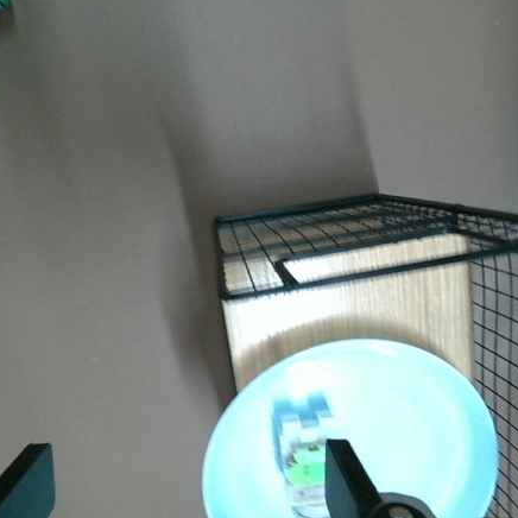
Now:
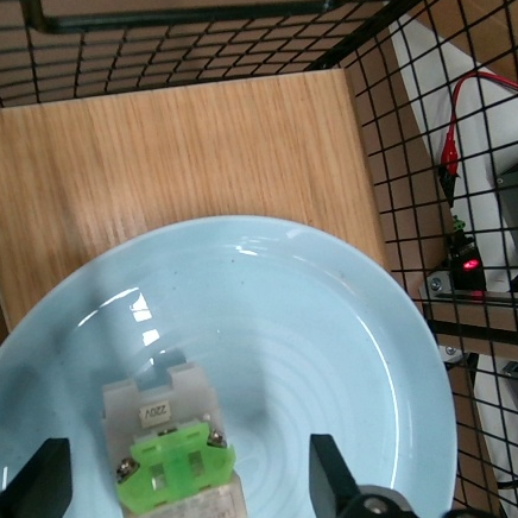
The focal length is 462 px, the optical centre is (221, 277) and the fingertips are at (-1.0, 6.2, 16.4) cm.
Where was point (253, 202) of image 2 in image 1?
[383, 316]
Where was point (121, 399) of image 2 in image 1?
[291, 428]
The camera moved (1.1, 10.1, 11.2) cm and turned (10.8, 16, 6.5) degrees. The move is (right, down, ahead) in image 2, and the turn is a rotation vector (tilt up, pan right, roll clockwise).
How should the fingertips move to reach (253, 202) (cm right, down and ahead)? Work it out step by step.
In image 1: (383, 316)
Lens distortion: small
Corrected for the turn = (383, 316) rotated by (-10.8, -16, -6.5) degrees = (259, 390)
Shift in y = 390 - 202 = 188 px
Pixels from centre = 390 - 277 = 113 px
Depth = (focal length × move down - pixels from centre × move ahead) / shift = (462 × 10.1 - 113 × 11.2) / 188 = (4666.2 - 1265.6) / 188 = 3400.6 / 188 = 18.1 cm
Right of the camera = (x - centre x) × depth / focal length = (253 - 221) × 18.1 / 462 = 1.3 cm
Down from the camera = (y - centre y) × depth / focal length = (202 - 277) × 18.1 / 462 = -2.9 cm
From the fingertips = (right, down, depth) - fingertips = (1.3, -2.9, 18.1) - (-1.0, 6.2, 16.4) = (2.3, -9.1, 1.7) cm
If I closed now, would that point be between the fingertips? no
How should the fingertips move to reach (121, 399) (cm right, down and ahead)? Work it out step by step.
In image 1: (291, 428)
Lens distortion: small
Corrected for the turn = (291, 428) rotated by (-10.8, -16, -6.5) degrees = (185, 528)
Shift in y = 528 - 399 = 129 px
Pixels from centre = 528 - 277 = 251 px
Depth = (focal length × move down - pixels from centre × move ahead) / shift = (462 × 10.1 - 251 × 11.2) / 129 = (4666.2 - 2811.2) / 129 = 1855 / 129 = 14.4 cm
Right of the camera = (x - centre x) × depth / focal length = (121 - 221) × 14.4 / 462 = -3.1 cm
Down from the camera = (y - centre y) × depth / focal length = (399 - 277) × 14.4 / 462 = 3.8 cm
From the fingertips = (right, down, depth) - fingertips = (-3.1, 3.8, 14.4) - (-1.0, 6.2, 16.4) = (-2.1, -2.4, -2.0) cm
If I closed now, would that point be between the fingertips? no
